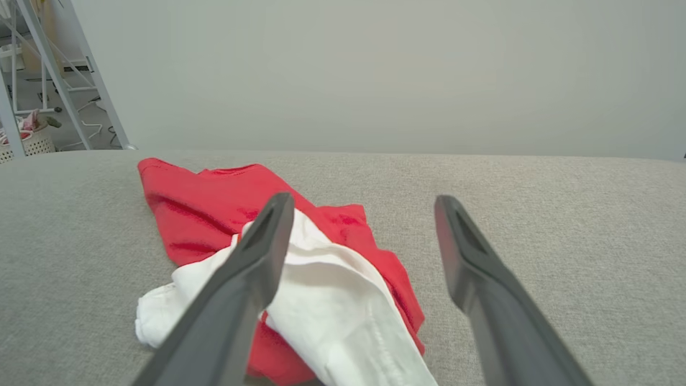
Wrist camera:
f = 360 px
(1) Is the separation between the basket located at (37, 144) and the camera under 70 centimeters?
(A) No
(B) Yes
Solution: (A)
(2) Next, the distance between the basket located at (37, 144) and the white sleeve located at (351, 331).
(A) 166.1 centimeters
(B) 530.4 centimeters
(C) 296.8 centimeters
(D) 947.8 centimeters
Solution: (A)
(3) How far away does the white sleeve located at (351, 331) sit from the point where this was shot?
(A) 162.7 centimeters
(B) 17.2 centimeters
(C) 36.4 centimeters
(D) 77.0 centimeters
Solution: (B)
